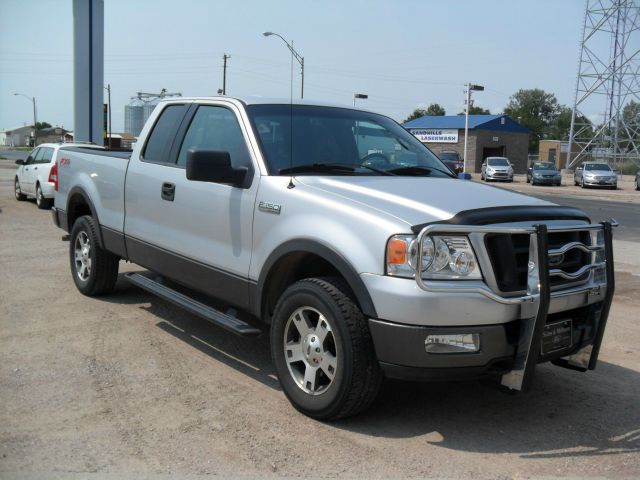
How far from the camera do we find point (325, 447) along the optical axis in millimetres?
3656

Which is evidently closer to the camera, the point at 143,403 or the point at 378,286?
the point at 378,286

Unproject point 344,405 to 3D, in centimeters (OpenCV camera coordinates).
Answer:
(14, 94, 379)

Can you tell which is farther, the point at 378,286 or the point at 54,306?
the point at 54,306

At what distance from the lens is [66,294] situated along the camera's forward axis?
710 cm

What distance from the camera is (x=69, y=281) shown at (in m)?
7.77

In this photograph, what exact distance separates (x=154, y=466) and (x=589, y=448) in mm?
2397

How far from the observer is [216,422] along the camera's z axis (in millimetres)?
3947

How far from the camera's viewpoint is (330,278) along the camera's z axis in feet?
13.1

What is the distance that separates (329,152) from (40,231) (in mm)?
8777

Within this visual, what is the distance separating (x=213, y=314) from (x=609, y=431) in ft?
8.72

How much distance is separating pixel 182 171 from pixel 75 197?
98.4 inches

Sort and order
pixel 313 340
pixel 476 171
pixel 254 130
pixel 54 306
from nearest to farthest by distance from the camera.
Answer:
pixel 313 340 < pixel 254 130 < pixel 54 306 < pixel 476 171

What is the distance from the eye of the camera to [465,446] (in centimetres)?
375

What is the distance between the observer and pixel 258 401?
4.30m

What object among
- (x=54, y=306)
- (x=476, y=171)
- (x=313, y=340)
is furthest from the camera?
(x=476, y=171)

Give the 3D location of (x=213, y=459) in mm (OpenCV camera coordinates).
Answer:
(-556, 1147, 3480)

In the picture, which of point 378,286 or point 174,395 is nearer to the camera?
point 378,286

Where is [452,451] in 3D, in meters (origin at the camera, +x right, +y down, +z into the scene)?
(0.73, 1.17, 3.68)

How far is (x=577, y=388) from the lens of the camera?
4.79 metres

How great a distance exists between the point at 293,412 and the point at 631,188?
42390 millimetres

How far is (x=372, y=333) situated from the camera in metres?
3.61

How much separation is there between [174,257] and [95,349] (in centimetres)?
95
